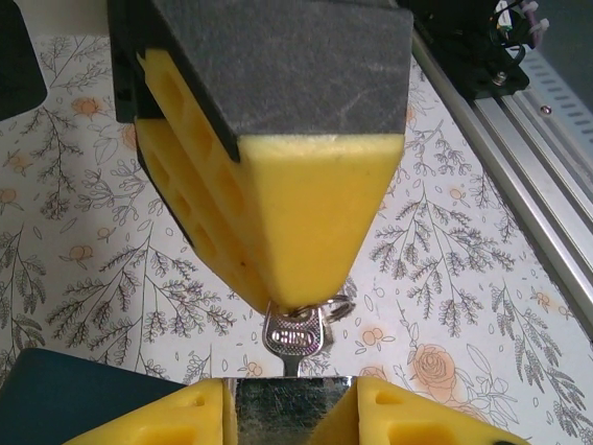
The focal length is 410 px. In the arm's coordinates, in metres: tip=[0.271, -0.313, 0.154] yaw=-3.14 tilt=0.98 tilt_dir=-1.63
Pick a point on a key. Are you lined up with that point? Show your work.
Key: at (294, 336)
Going straight down, the gripper lands at: (290, 400)
Offset right in the picture ≈ 0.000 m
Offset up in the picture ≈ 0.013 m
Picture right, in the arm's axes = (cos(yaw), sin(yaw)) = (cos(-3.14), sin(-3.14)) = (-1.000, -0.002)
Picture up, in the arm's axes = (-sin(yaw), cos(yaw)) = (0.002, -1.000)
Move = offset right × picture right + offset up × picture up = 0.000 × (-1.000, -0.002) + 0.013 × (0.002, -1.000) = (0.000, -0.013) m
Goal = tip + move = (0.271, -0.313) + (0.000, -0.013) = (0.271, -0.326) m
Length of the move = √(0.000² + (-0.013)²) = 0.013 m
Lined up (within 0.02 m)? 0.013 < 0.02, so yes
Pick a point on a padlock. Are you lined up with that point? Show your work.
Padlock: at (284, 438)
Going straight down, the gripper lands at: (290, 400)
Offset right in the picture ≈ -0.002 m
Offset up in the picture ≈ -0.009 m
Picture right, in the arm's axes = (cos(yaw), sin(yaw)) = (cos(-3.14), sin(-3.14)) = (-1.000, -0.002)
Picture up, in the arm's axes = (-sin(yaw), cos(yaw)) = (0.002, -1.000)
Move = offset right × picture right + offset up × picture up = -0.002 × (-1.000, -0.002) + (-0.009) × (0.002, -1.000) = (0.002, 0.009) m
Goal = tip + move = (0.271, -0.313) + (0.002, 0.009) = (0.273, -0.304) m
Length of the move = √(0.002² + 0.009²) = 0.009 m
Lined up (within 0.02 m)? 0.009 < 0.02, so yes
